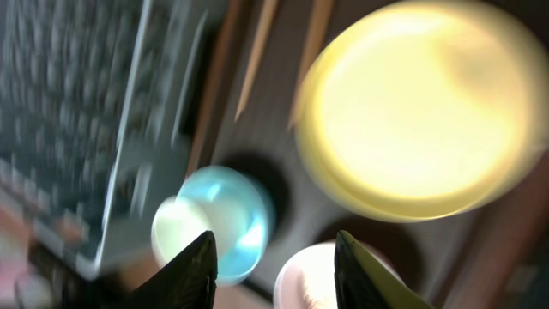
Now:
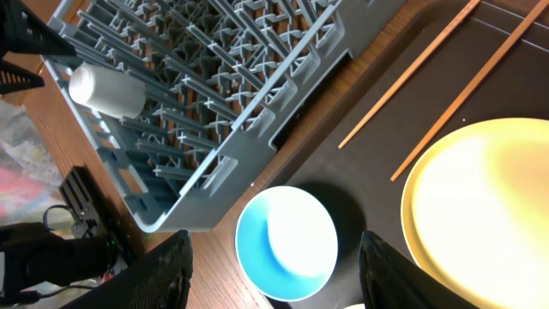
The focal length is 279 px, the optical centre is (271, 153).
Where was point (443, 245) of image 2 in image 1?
[358, 164]
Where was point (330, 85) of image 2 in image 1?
[209, 57]
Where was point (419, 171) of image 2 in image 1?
[310, 104]
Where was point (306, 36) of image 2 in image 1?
[140, 21]
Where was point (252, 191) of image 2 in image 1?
hidden
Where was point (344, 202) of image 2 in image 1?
[263, 162]
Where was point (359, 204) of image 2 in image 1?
[276, 159]
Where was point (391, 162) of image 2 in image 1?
[287, 106]
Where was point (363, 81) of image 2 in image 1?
[234, 39]
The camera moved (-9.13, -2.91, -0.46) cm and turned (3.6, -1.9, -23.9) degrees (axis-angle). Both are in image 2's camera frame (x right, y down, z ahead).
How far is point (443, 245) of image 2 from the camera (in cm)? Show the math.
Match in image 1: (358, 164)
Lens distortion: small
With the camera's turn undone = (358, 164) rotated by (-3.6, 1.9, 23.9) degrees = (353, 218)
Parallax in x = 353 - 443 = -90 px
Pixels from centre = 353 - 271 = 82 px
Depth = (focal length * move right - pixels from centre * move ahead) / parallax = (279 * (-9.13) - 82 * (-0.46)) / (-90) = (-2547.27 - (-37.72)) / (-90) = -2509.55 / (-90) = 27.9 cm
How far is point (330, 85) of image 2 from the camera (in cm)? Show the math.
Match in image 1: (209, 57)
Lens distortion: small
With the camera's turn undone = (209, 57) rotated by (-3.6, 1.9, 23.9) degrees = (259, 62)
Parallax in x = 259 - 330 = -71 px
Pixels from centre = 259 - 271 = -12 px
Depth = (focal length * move right - pixels from centre * move ahead) / parallax = (279 * (-9.13) - (-12) * (-0.46)) / (-71) = (-2547.27 - 5.52) / (-71) = -2552.79 / (-71) = 36.0 cm
